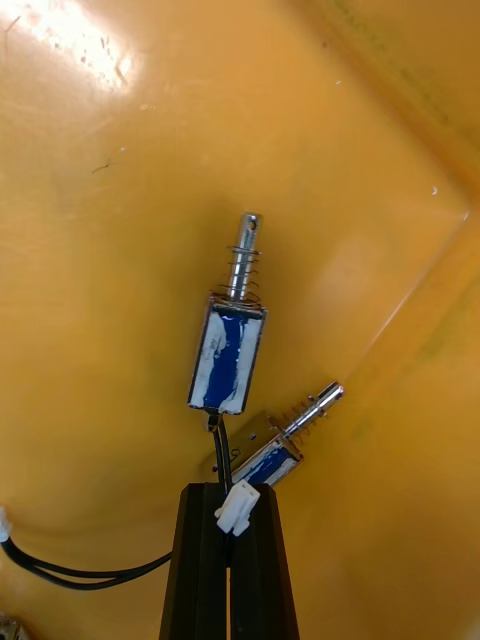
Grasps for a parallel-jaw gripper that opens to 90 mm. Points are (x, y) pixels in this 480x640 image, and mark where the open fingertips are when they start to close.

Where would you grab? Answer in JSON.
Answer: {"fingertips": [[154, 313], [285, 333]]}

